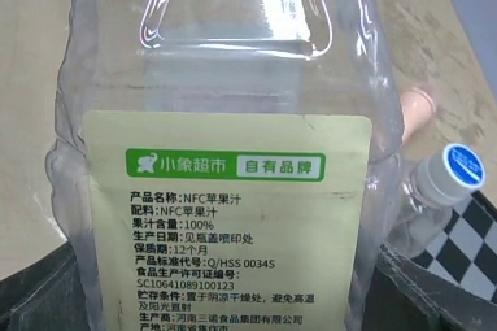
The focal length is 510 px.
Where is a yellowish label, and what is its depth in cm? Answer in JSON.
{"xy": [227, 212], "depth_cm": 9.8}
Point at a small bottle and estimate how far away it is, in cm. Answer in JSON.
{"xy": [447, 178], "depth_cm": 28.1}
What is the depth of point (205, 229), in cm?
9.9
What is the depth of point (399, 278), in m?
0.100
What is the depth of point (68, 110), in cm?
9.3
